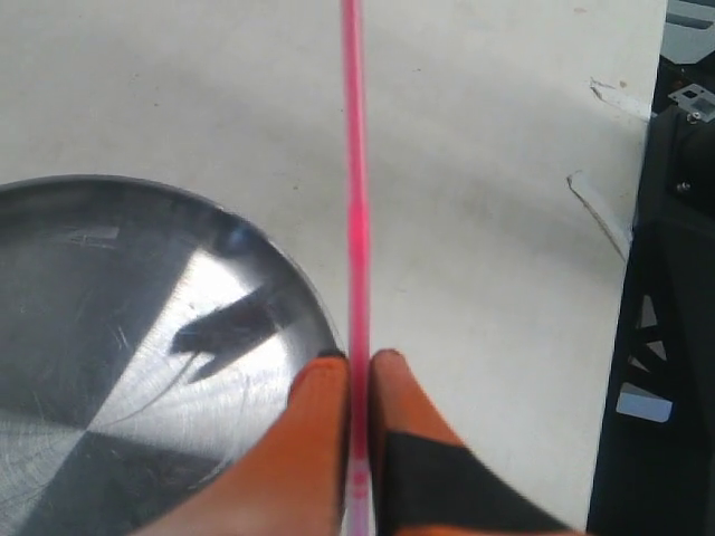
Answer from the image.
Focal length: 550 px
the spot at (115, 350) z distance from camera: 27.9 cm
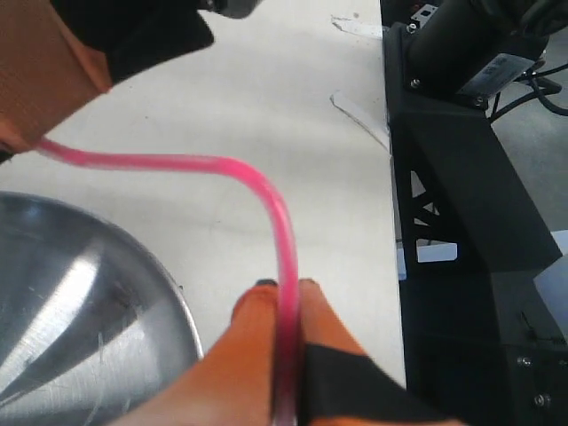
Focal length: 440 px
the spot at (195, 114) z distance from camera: 35.3 cm
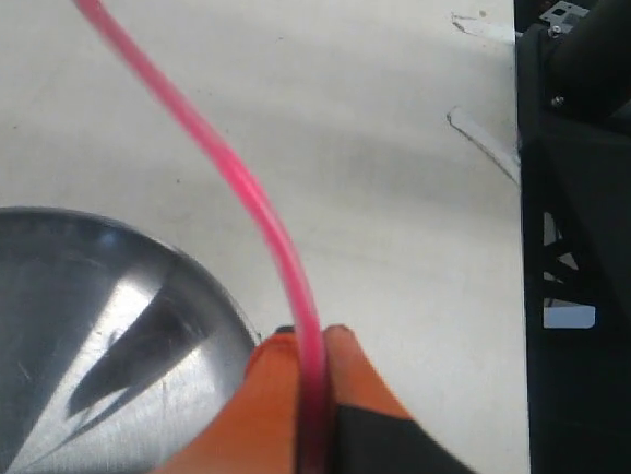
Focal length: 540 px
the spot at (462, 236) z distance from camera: 35.9 cm
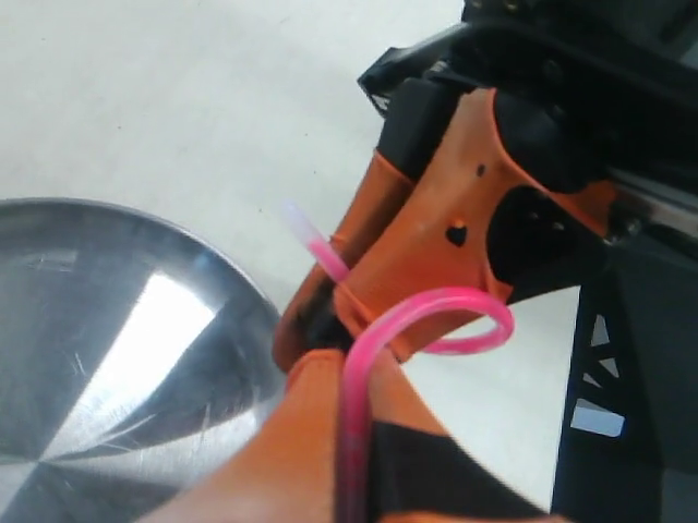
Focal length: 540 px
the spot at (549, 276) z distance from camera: 14.1 cm
